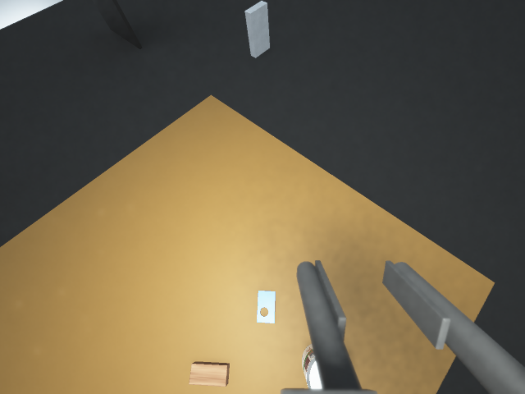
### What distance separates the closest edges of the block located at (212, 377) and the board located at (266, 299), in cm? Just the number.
9

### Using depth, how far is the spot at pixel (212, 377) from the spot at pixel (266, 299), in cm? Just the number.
17

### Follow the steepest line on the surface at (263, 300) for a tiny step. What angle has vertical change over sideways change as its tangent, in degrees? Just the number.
0

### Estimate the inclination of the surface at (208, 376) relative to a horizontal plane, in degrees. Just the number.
0

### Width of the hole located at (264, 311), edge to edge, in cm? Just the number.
2

